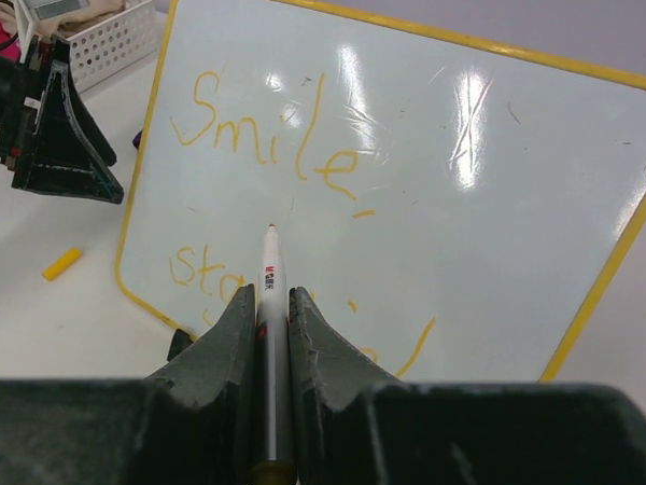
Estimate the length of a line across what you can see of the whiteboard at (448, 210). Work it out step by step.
Physical span ≈ 34.9 cm
Endpoints: (143, 142), (625, 251)
Span in the image = √((625 − 143)² + (251 − 142)²) = 494 px
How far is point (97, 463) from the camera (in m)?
0.032
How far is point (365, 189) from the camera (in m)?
0.316
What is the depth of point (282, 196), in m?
0.346
